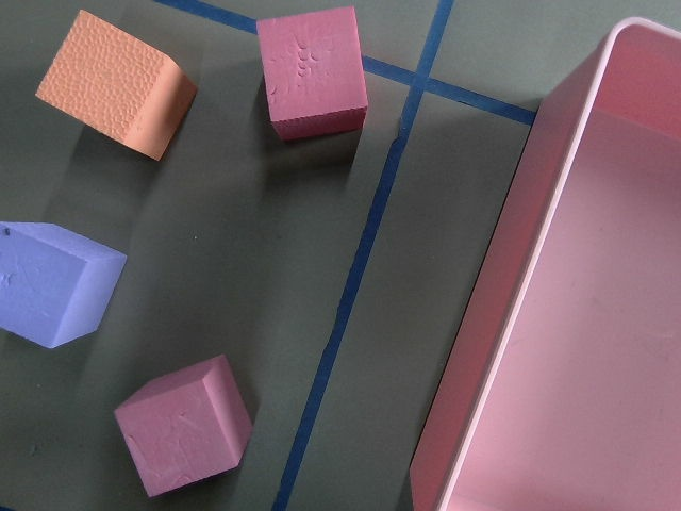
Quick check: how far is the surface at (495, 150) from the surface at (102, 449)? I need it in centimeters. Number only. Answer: 36.1
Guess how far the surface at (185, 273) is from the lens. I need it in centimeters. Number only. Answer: 35.7
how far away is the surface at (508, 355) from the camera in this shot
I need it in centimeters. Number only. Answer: 36.0
